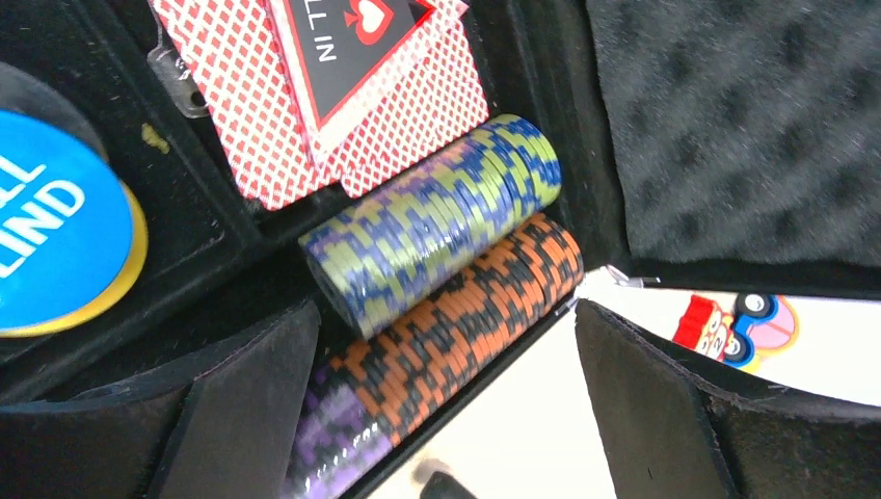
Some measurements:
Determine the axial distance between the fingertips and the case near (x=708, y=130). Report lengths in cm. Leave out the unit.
6.7
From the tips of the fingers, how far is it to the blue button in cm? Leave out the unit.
10.4
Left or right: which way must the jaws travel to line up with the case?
right
